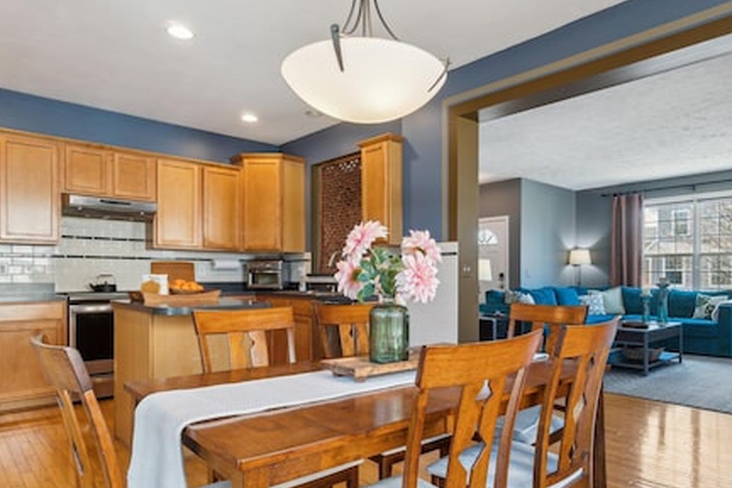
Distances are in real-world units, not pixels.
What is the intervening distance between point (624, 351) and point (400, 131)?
11.9 feet

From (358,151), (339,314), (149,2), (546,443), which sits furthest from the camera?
(358,151)

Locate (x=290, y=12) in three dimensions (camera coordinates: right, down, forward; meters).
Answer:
(-0.43, -1.37, 3.18)

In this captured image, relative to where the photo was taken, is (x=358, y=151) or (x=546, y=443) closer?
(x=546, y=443)

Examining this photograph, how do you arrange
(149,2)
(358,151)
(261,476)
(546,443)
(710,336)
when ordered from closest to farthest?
(261,476) < (546,443) < (149,2) < (358,151) < (710,336)

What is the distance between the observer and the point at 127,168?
5.00 meters

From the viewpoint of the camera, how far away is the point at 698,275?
24.5 ft

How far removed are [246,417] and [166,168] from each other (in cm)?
443

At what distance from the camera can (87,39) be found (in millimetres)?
3640

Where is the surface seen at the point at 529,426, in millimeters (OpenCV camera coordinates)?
(675, 749, 2010)

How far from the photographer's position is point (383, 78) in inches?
73.2

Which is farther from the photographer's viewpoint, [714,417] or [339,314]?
[714,417]

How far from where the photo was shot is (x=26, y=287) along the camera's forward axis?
4691mm

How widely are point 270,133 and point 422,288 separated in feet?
14.6

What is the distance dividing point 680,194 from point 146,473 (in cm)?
840

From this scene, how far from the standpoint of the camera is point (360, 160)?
4.99 metres

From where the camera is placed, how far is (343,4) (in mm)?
3062

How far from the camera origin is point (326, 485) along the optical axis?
69.0 inches

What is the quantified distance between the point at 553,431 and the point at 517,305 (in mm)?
727

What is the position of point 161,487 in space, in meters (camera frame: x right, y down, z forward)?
(-0.49, 0.59, 1.25)

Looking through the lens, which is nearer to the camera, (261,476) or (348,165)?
(261,476)

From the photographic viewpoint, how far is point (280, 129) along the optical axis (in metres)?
5.60

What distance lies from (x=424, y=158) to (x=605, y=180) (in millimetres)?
5147
